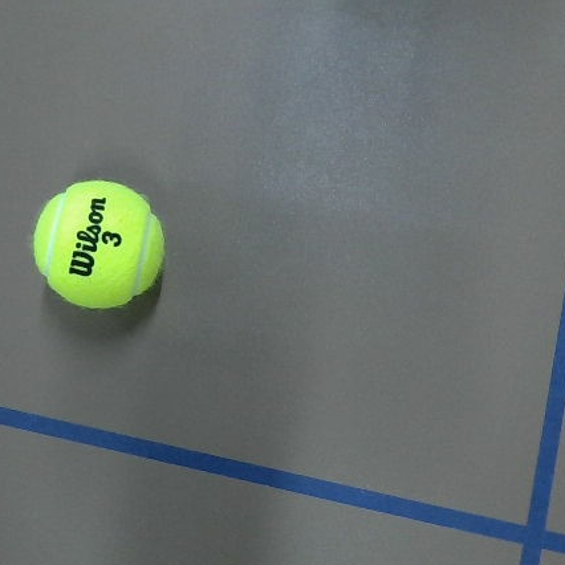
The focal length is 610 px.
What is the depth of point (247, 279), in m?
0.363
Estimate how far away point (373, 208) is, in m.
0.364
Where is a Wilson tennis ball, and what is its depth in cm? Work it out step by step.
Location: (98, 243)
Endpoints: (65, 191), (130, 297)
Apparent size = sqrt((130 - 65)^2 + (297 - 191)^2) = 124 px
Actual size ≈ 6.4 cm
Depth = focal length * actual size / apparent size = 610 * 6.4 / 124 = 31.5 cm
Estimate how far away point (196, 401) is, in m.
0.356
